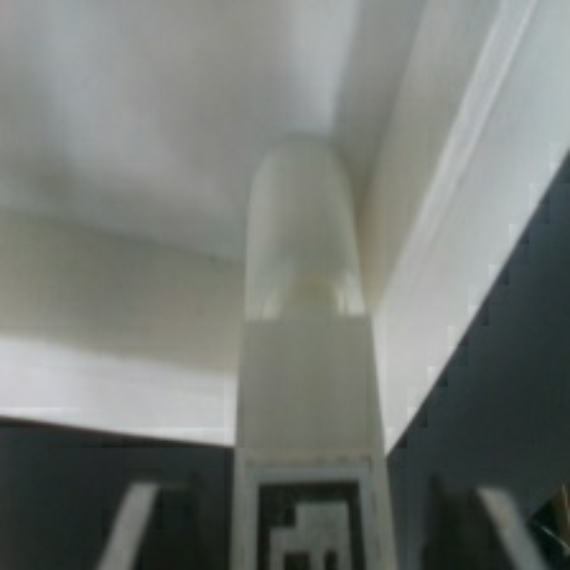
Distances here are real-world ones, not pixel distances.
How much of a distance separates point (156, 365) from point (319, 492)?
0.221ft

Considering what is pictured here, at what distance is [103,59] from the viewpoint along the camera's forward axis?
101 mm

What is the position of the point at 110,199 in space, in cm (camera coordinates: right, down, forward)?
(-5.4, -1.4, 12.2)

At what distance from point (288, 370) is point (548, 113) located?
0.197 feet

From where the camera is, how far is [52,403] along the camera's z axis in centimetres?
12.4

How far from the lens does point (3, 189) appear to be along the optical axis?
118 millimetres

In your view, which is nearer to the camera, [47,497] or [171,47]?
[171,47]

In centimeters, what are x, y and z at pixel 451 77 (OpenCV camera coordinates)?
(3.4, -2.4, 8.4)

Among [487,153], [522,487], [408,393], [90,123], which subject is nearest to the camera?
[487,153]

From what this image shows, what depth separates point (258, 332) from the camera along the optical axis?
0.256ft

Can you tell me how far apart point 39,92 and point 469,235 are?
0.111 m

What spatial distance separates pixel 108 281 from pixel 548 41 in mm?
115

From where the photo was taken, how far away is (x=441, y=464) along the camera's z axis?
0.738 feet

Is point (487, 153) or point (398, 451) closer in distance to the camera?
point (487, 153)

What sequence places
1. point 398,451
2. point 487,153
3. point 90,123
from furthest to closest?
point 398,451 → point 90,123 → point 487,153

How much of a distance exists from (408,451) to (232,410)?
12.1 centimetres

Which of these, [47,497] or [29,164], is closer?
[29,164]

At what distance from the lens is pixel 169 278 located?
12.7 cm

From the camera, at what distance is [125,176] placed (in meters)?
0.118

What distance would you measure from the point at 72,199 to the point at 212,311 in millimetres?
45

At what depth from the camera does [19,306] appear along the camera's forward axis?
0.112 meters

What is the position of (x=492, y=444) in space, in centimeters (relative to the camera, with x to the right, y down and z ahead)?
(10.9, 4.9, 21.7)

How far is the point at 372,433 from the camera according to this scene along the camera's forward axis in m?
0.070
